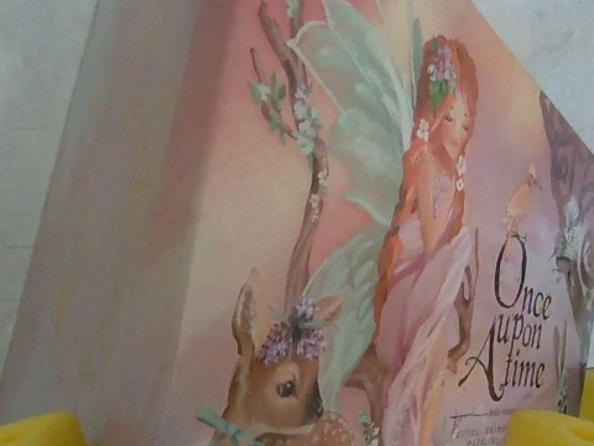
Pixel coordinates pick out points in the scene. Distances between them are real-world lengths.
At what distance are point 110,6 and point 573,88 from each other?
1.480 ft

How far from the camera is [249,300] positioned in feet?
0.301

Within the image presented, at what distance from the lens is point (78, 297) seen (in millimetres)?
109

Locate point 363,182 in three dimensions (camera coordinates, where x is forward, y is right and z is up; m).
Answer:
(0.112, 0.015, 0.009)

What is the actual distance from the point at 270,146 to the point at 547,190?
142 millimetres

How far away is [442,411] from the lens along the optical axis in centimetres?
14.4

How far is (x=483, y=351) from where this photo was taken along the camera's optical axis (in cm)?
16.1

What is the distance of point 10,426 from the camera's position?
80 mm

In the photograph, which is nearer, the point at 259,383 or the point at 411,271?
the point at 259,383

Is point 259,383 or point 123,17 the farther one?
point 123,17

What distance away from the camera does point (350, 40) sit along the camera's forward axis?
0.107 metres

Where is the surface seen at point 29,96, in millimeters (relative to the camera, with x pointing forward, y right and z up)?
(139, -77, 36)

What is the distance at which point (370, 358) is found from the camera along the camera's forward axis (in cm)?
11.7

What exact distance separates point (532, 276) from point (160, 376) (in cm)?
15.5

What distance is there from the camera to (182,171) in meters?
0.090

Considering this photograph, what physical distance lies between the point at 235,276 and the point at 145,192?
0.084 ft

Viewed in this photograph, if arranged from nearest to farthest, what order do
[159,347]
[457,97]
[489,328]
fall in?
[159,347] < [457,97] < [489,328]

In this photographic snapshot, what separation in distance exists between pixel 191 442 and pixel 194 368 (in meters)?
0.013

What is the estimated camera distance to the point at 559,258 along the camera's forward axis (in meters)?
0.207

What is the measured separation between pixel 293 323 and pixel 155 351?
0.028 meters

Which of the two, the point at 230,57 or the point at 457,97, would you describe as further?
the point at 457,97

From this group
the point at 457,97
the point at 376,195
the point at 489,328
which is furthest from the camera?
the point at 489,328

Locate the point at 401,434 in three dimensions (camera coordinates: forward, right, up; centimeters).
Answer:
(12.8, 2.8, -5.7)
